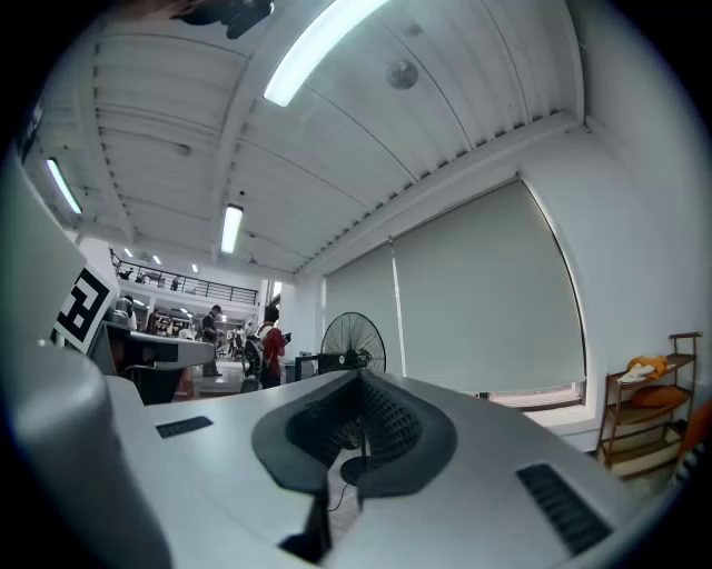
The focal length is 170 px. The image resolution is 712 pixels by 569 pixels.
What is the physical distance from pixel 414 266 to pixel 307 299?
8.632ft

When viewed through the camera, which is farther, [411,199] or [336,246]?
[336,246]

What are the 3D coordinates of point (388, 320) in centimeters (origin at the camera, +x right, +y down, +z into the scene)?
(43.6, 50.5, 232.0)

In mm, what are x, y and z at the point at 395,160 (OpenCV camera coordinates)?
(443, -1460, 1701)

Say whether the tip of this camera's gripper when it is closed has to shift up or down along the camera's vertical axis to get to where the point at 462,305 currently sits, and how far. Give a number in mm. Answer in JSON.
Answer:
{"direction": "down", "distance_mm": 163}

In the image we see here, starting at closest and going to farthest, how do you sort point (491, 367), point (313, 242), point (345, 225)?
point (491, 367) < point (345, 225) < point (313, 242)

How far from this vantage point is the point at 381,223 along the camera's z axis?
2.476 m

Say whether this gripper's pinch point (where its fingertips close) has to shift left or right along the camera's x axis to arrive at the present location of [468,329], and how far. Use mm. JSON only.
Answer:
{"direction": "right", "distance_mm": 1141}

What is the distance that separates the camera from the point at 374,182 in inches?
79.43

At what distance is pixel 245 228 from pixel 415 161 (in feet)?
9.549

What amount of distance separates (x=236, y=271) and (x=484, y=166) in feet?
16.281

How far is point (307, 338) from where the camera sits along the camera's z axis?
3.567 meters

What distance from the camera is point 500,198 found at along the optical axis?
1.442m

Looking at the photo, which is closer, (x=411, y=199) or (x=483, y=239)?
(x=483, y=239)

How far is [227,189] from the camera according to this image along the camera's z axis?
182.0 centimetres

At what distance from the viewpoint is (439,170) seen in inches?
69.19

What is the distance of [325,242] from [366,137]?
213.7cm

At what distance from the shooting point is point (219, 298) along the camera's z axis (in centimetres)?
442.9

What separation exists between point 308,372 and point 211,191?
9.083ft

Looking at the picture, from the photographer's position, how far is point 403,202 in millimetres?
2130

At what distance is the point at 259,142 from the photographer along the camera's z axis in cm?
134.5

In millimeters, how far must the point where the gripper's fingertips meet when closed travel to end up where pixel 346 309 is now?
3014

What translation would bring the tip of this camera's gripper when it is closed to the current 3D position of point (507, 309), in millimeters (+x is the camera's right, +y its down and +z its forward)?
(1416, 180, 1166)

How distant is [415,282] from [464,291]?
2.060 ft

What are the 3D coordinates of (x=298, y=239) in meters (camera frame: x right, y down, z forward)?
(-1.142, -0.878, 3.119)

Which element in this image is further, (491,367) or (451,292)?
(451,292)

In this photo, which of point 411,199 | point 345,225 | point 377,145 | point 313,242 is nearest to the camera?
point 377,145
